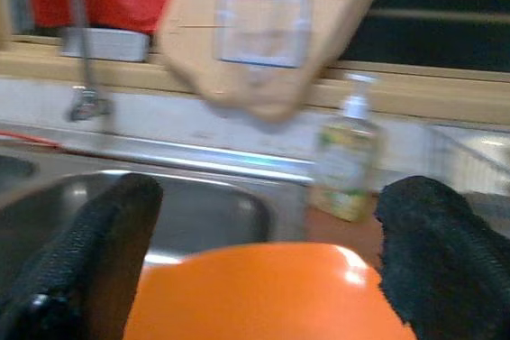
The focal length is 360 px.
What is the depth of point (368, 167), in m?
0.45
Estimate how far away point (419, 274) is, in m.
0.08
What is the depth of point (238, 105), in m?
0.59
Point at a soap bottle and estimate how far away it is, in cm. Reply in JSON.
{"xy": [347, 153], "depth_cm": 44.7}
